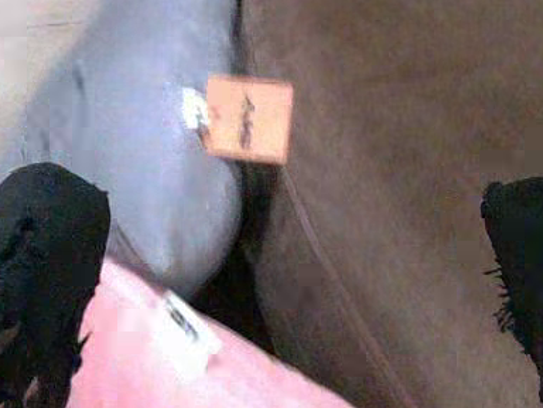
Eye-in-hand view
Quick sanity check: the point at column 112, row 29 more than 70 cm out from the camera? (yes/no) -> no
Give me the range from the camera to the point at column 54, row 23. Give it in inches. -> 34.3
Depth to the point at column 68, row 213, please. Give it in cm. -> 8.2
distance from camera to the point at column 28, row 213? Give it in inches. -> 3.0
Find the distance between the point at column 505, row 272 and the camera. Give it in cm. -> 10.2
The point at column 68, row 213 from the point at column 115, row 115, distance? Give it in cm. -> 23.0
